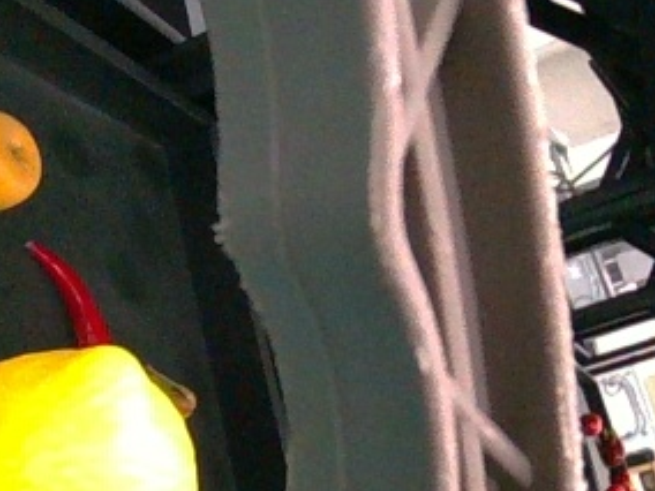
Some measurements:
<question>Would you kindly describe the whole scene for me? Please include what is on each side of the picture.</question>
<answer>On the left, a dark surface holds part of a round orange fruit, a red chili pepper and a bright, overexposed yellow object in front of the chili. A blurry grey-green and brownish panel that looks like cardboard runs from top to bottom through the middle. On the right, there are black bars, pale objects and some small round red items in the background.</answer>
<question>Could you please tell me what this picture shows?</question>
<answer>It shows a close view of a greyish cardboard-like edge running down the middle, with a bright yellow object, a red chili and part of an orange fruit on a dark surface to the left.</answer>
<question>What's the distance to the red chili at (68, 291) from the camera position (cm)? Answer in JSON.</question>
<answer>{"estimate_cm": 80.5}</answer>
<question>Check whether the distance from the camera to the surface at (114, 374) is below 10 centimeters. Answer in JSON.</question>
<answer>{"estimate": false}</answer>
